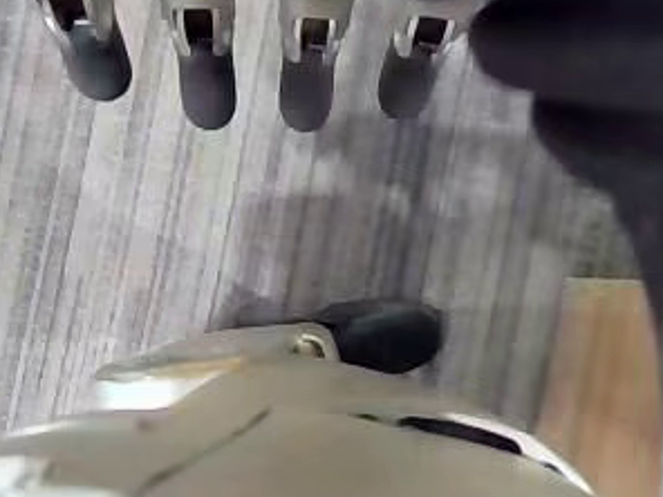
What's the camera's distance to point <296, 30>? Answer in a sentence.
From where the picture was taken, point <296, 30> is about 17 cm away.
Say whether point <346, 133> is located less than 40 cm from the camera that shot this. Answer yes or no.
No
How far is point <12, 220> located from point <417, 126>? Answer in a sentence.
The distance from point <12, 220> to point <417, 126> is 35 cm.
